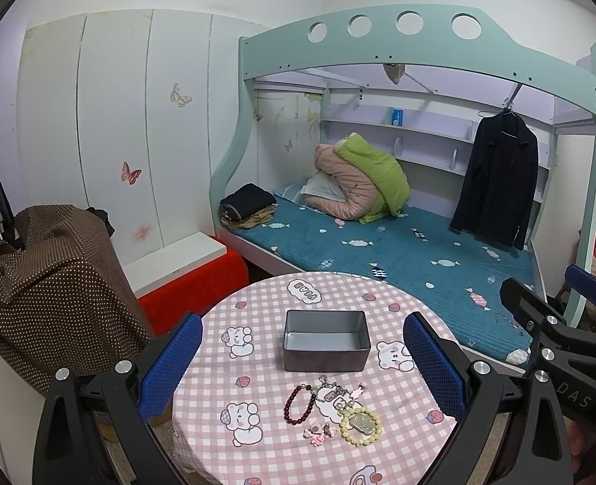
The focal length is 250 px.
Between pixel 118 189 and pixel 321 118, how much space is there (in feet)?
5.733

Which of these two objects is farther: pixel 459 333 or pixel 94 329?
pixel 459 333

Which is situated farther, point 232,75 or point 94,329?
point 232,75

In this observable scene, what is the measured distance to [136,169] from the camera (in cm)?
112.4

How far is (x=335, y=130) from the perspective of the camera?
2066 millimetres

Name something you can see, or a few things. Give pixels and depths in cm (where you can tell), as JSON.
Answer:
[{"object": "round counter", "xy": [286, 463]}, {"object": "dark coat", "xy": [497, 180], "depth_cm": 113.2}]

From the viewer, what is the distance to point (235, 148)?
5.097ft

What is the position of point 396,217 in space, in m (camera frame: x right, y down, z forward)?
(0.700, -0.176, 1.681)

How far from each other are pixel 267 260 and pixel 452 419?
117.4 centimetres

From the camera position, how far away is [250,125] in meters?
1.561

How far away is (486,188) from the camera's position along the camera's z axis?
122.9cm

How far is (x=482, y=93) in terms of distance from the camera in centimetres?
115.1

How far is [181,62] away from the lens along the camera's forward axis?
1.041m

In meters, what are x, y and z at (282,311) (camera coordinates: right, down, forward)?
(-0.036, 0.152, 0.544)

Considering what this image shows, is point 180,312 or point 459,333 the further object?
point 180,312

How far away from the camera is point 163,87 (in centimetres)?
104.6

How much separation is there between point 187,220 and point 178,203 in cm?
13.8

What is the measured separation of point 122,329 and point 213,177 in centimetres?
115.9
